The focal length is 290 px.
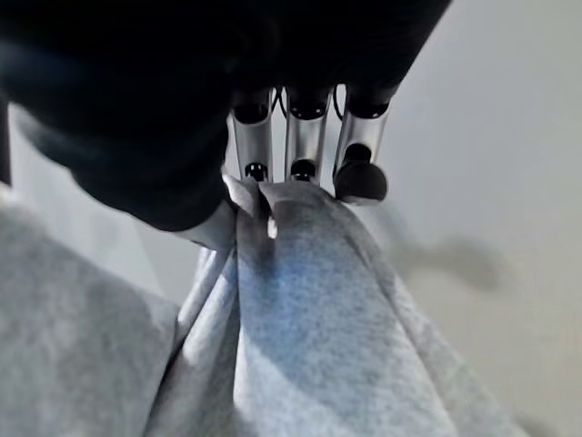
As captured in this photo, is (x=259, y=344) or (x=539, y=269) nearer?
(x=259, y=344)

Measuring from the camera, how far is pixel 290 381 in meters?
0.070

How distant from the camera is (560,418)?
27.8cm

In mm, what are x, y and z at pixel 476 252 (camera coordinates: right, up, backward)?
(217, -22, -315)

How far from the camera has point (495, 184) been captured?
12.58 inches

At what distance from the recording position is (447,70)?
0.335m

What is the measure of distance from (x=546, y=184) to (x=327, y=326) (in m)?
0.359

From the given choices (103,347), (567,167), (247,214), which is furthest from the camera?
(567,167)

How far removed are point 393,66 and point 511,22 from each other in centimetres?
36.5

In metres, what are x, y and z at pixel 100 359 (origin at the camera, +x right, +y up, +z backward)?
(-0.040, -0.029, -0.065)

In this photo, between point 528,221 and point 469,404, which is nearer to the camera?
point 469,404

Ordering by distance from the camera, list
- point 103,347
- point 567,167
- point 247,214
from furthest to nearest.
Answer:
1. point 567,167
2. point 247,214
3. point 103,347

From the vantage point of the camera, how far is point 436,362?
2.86 inches

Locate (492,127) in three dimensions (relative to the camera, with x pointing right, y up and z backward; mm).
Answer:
(240, 118, -321)

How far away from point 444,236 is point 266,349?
31.8cm

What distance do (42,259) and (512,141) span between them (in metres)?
0.413

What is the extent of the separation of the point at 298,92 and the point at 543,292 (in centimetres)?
33.6

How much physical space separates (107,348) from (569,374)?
0.407 meters

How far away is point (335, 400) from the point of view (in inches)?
2.58

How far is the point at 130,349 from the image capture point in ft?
0.232

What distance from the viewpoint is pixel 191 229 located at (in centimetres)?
8.4

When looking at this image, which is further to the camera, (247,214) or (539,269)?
(539,269)

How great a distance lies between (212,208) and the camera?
83 millimetres
